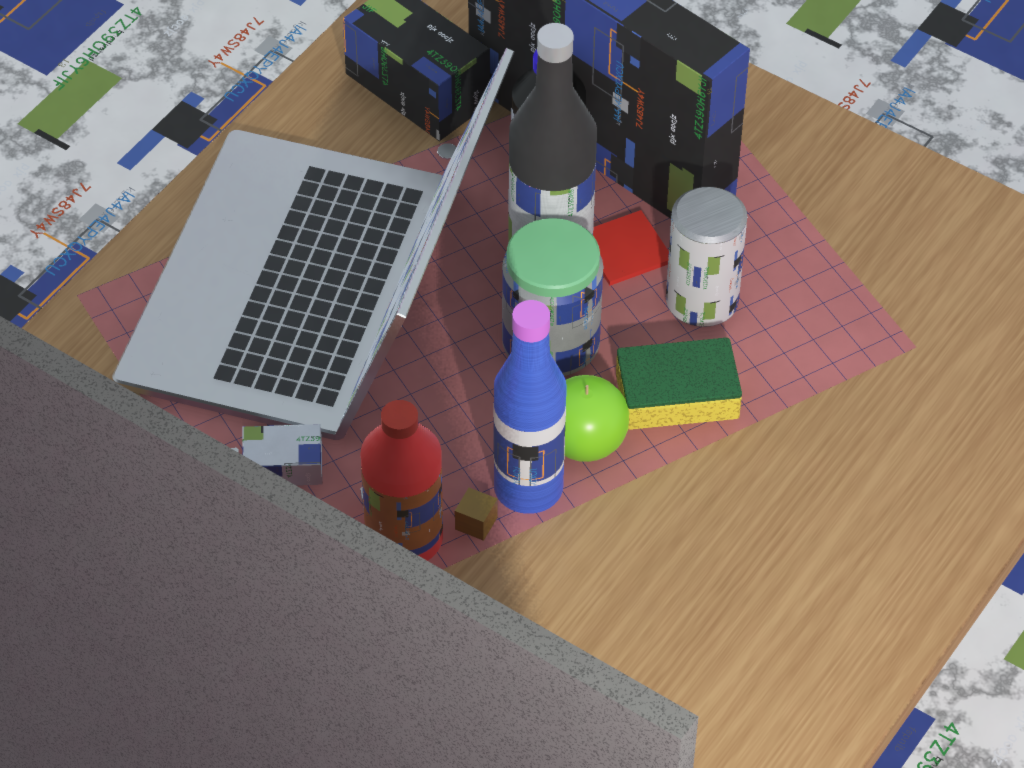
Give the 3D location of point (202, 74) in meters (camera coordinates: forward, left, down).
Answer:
(3.909, 0.407, -0.407)

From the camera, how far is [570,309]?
2.56m

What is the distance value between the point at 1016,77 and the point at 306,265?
1.51m

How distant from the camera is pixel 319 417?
102.03 inches

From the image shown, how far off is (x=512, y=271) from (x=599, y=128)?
0.25 metres

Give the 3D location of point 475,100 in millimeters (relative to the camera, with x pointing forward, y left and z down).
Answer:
(2817, 35, -268)

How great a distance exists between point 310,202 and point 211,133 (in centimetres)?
112.8

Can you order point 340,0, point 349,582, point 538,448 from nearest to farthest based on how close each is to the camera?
point 349,582, point 538,448, point 340,0

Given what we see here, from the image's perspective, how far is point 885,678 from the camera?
2.44 metres

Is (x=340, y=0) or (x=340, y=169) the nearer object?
(x=340, y=169)

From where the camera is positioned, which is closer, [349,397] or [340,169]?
[349,397]

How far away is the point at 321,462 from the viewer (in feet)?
8.39

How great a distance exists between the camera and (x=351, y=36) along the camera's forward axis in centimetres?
281.4

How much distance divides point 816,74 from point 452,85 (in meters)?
1.24

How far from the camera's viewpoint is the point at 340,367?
2.62 meters

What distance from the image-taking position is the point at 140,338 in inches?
104.15

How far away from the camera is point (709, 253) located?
258.8cm
